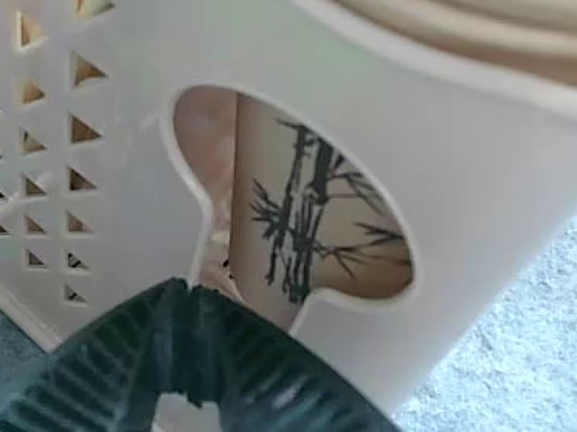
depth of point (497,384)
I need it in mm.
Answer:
roughly 247mm
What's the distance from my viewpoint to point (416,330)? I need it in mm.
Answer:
roughly 117mm
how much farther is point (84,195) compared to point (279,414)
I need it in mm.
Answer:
roughly 63mm
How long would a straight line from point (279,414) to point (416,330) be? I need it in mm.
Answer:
roughly 36mm
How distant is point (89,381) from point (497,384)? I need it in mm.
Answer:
roughly 187mm
